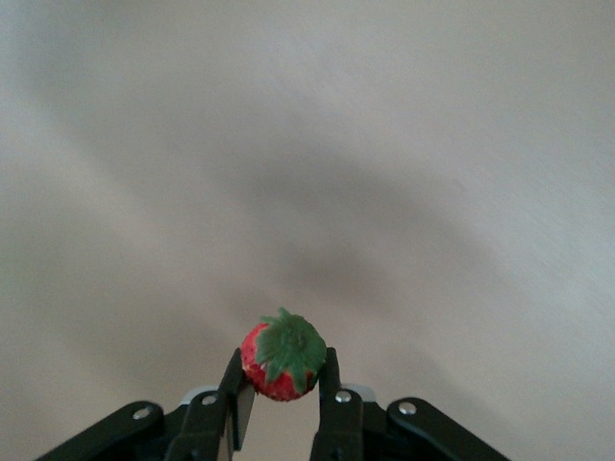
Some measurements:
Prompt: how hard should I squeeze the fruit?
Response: Very gently, it could bruise.

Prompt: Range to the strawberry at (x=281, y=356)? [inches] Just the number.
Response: 5.6

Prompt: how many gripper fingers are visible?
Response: There are two gripper fingers visible.

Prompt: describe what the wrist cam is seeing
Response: A black two-finger gripper at the bottom of the frame is holding a red strawberry with a green leafy cap between its fingertips. Behind it is a plain, pale grey surface with soft blurry shadows. Nothing else is in view.

